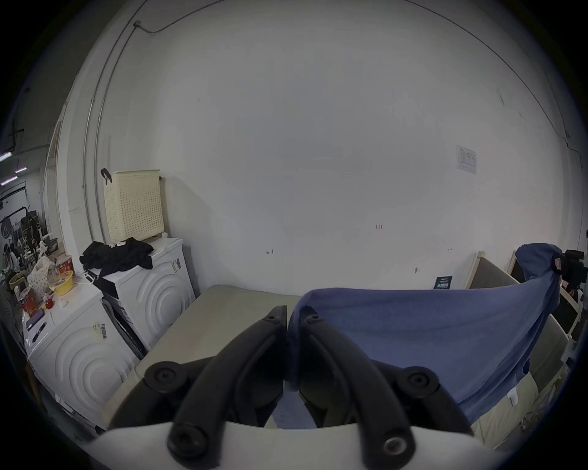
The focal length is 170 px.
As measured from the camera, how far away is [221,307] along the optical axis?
898mm

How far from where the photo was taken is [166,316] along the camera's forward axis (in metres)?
0.794

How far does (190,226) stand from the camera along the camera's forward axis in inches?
43.25

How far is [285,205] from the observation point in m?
0.967

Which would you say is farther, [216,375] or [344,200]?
[344,200]

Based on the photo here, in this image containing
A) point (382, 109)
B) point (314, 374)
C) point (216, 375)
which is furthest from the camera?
point (382, 109)

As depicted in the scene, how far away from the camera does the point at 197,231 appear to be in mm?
1100

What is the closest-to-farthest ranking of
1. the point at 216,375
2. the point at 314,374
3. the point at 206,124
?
1. the point at 216,375
2. the point at 314,374
3. the point at 206,124

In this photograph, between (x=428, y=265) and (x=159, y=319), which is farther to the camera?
(x=428, y=265)

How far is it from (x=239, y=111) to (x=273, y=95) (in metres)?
0.222

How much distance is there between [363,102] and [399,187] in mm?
526

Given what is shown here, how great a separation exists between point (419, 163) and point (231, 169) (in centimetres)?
110.8

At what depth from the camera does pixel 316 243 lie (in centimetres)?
100.5

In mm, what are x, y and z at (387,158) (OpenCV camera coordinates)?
(512, -423, 808)

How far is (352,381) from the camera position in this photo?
0.147ft

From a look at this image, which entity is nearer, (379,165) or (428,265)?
(379,165)

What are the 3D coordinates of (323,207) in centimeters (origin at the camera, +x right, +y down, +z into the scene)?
(16.1, -15.4, 94.1)

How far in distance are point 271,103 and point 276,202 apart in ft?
1.917

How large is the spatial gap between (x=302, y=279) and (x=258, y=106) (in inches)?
43.20

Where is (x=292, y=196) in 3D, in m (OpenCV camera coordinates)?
(-0.008, -0.215, 0.947)

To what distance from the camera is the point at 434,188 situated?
0.803 m

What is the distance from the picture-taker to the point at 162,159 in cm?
97.6

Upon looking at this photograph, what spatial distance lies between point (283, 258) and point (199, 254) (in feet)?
2.105
